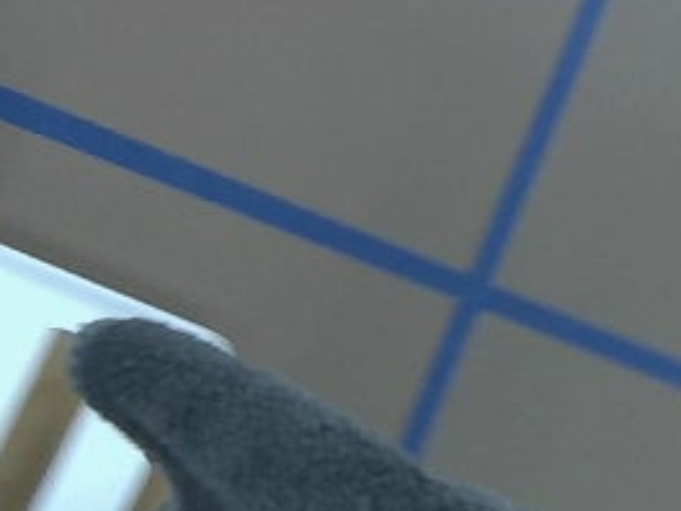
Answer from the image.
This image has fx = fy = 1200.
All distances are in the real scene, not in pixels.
Calculate the distance from the spot at pixel (576, 143) to the spot at pixel (671, 360). Tell me briefly.
Answer:
It comes to 9.7 cm.
What depth would a depth sensor at the camera report for the spot at pixel (599, 285)? Tell me briefly.
Answer:
The camera is 45.5 cm from the spot at pixel (599, 285).
The spot at pixel (671, 360) — depth? Tell me briefly.
Answer:
46.9 cm or so.
Compute the depth difference, the spot at pixel (499, 109) minus the spot at pixel (127, 375). Tell me briefly.
Answer:
My estimate is 24.8 cm.
What depth does the camera see the spot at pixel (542, 372) at? Tell me briefly.
Answer:
Close to 45.3 cm.
Can you tell how far the spot at pixel (576, 143) is from the camera? Tell me briefly.
Answer:
It's 44.4 cm away.
What's the range from the camera to the spot at pixel (416, 292)? Tell me briefly.
Answer:
The depth is 43.3 cm.
